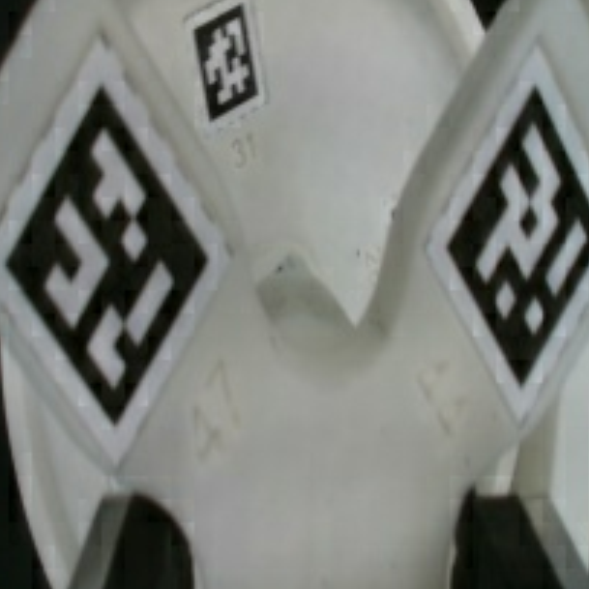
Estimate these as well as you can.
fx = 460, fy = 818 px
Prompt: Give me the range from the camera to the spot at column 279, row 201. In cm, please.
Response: 18.3 centimetres

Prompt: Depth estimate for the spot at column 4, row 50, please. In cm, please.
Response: 17.2 centimetres

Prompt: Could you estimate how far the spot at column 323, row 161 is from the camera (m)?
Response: 0.184 metres

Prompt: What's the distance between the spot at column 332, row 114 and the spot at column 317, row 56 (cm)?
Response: 1.4 centimetres

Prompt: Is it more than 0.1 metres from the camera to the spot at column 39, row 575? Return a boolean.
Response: True

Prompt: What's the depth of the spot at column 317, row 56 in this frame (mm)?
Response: 180 millimetres

